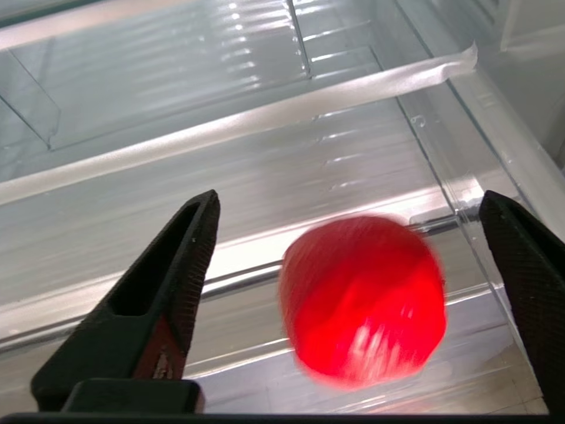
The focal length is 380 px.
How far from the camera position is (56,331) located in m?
0.316

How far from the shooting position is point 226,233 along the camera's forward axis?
29.0 cm

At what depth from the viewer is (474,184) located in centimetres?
25.3

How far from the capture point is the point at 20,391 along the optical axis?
0.308m
